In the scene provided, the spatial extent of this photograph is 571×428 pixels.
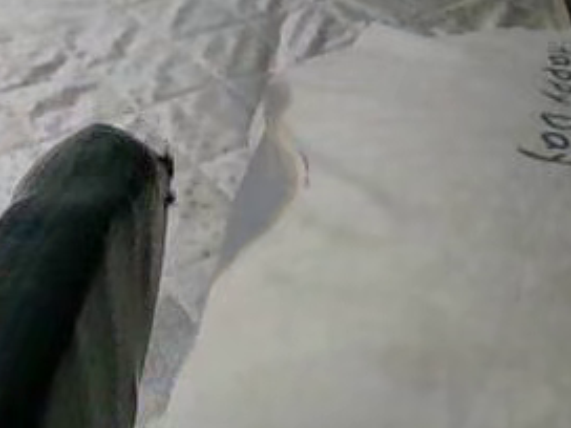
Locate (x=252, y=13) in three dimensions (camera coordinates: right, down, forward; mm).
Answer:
(-36, -215, 909)

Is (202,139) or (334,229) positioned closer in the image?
(334,229)

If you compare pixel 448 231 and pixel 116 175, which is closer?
pixel 116 175

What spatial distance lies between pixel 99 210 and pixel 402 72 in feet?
1.65

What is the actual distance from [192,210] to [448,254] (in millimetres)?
309

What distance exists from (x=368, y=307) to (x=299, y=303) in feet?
0.12

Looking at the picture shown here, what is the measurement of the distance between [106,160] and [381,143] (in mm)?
403

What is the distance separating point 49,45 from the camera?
854 millimetres

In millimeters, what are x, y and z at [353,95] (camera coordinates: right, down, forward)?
(44, -77, 551)

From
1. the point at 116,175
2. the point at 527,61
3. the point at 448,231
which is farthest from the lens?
the point at 527,61

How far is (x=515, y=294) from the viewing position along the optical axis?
0.38 metres

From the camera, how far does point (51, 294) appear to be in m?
0.07

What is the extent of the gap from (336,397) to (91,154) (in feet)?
0.95

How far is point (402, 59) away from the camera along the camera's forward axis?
0.58 metres

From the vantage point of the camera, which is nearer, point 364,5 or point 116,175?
point 116,175

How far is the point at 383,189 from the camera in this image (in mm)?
448

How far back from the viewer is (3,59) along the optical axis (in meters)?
0.83

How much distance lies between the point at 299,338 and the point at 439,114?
174 mm

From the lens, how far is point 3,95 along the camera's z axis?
2.569 ft

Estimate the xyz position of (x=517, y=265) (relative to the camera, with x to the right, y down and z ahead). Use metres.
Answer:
(0.105, 0.023, 0.392)

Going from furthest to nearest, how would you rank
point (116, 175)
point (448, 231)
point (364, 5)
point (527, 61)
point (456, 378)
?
point (364, 5)
point (527, 61)
point (448, 231)
point (456, 378)
point (116, 175)

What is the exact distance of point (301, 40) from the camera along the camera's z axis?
870mm

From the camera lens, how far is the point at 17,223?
0.08 metres
